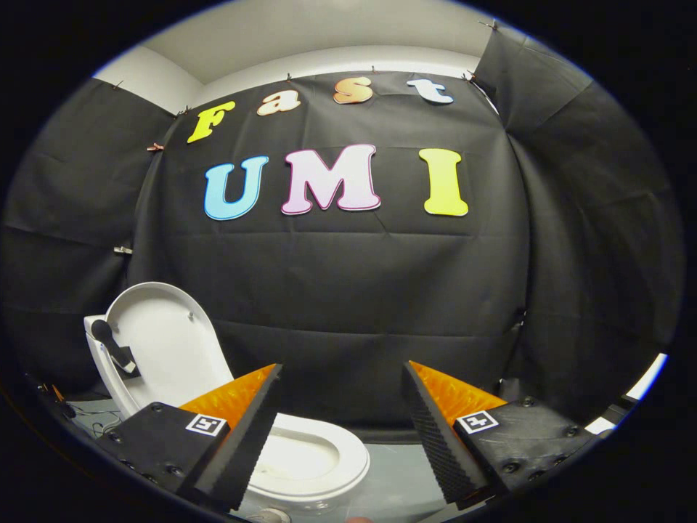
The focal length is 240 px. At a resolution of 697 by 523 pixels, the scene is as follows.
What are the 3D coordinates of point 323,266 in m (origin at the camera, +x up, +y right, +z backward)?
(-0.018, -0.084, -0.800)

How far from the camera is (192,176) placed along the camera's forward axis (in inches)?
38.38

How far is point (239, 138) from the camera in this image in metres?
0.97

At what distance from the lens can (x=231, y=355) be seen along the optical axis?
78.8 centimetres

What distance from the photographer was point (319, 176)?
2.815 feet

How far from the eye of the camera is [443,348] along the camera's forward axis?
0.71 metres

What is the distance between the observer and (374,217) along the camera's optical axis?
80.6 centimetres

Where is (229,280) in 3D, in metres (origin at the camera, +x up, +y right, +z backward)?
(-0.078, -0.462, -0.838)

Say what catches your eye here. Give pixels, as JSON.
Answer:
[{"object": "dark handle-like fixture", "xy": [114, 349]}]

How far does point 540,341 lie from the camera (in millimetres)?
597

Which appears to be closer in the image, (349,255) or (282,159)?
(349,255)

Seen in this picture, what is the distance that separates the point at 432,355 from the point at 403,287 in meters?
0.29

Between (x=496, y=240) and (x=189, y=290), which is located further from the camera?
(x=189, y=290)

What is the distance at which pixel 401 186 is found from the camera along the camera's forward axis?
81.5 cm

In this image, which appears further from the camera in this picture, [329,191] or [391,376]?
[329,191]

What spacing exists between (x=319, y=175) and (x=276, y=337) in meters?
0.71

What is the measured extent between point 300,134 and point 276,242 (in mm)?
592

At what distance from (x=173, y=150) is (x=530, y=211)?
78.11 inches
